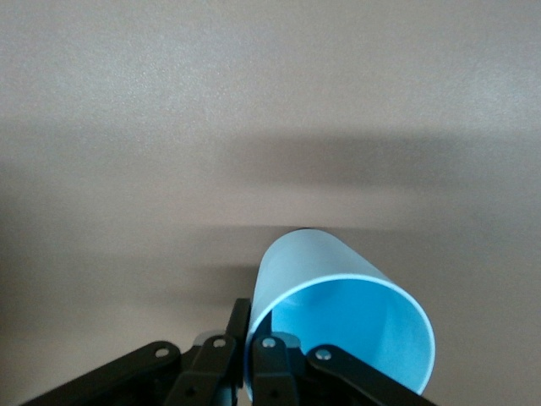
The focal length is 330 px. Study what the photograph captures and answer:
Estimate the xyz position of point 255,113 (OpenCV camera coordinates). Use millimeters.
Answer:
(-10, -53, 186)

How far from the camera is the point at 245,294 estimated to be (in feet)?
0.702

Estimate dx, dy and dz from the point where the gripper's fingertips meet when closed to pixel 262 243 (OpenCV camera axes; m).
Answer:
(0.004, -0.039, 0.041)

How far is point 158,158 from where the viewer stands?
0.193 m

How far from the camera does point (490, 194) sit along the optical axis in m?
0.195

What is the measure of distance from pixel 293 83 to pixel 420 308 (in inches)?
5.11

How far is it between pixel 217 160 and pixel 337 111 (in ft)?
0.244

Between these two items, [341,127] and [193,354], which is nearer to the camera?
[193,354]

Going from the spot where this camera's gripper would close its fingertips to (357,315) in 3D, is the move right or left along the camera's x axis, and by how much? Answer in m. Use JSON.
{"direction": "right", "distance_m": 0.058}

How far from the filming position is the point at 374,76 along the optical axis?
0.180 m

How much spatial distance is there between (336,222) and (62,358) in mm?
213

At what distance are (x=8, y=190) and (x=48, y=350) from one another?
0.374 ft

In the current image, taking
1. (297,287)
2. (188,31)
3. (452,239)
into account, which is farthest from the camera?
(452,239)

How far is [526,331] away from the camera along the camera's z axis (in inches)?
8.56

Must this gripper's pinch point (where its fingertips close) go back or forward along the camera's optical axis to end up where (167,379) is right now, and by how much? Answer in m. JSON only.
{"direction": "back", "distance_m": 0.057}

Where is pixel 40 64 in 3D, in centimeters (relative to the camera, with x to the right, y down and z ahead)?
(-13.0, -7.9, 18.1)

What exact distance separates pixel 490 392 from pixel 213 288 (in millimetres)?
208

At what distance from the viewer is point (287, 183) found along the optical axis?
19.6cm

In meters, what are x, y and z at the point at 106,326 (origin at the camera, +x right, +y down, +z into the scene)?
(-0.113, 0.082, 0.222)

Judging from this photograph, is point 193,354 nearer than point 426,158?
Yes

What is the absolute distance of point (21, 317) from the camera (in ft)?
0.725

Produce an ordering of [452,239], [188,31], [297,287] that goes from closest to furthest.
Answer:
[297,287] → [188,31] → [452,239]

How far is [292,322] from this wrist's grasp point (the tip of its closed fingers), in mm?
44

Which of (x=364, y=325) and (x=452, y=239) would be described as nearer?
(x=364, y=325)

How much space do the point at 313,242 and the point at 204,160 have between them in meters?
0.079

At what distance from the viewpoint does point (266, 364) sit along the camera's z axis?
104 millimetres

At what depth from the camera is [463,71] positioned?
0.587 ft
